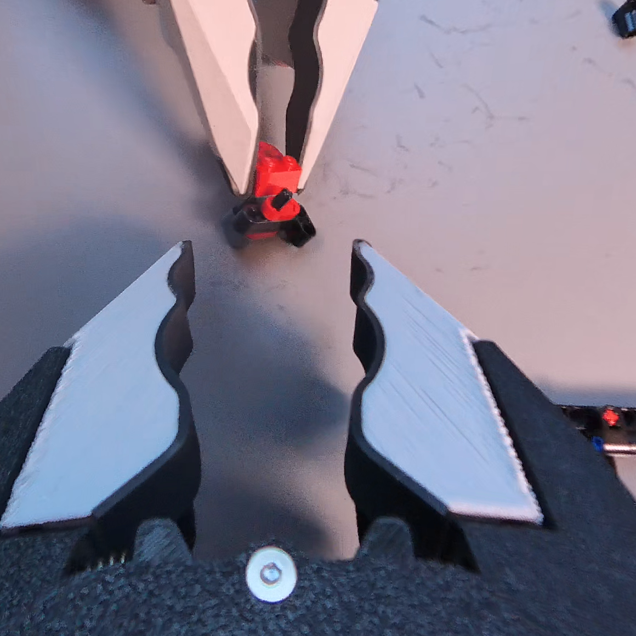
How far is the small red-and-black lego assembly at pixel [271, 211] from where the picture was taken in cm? about 14.5 cm
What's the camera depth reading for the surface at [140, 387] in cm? about 8.0 cm
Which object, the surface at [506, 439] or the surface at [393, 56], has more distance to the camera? the surface at [393, 56]
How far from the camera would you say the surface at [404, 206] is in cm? about 17.7 cm
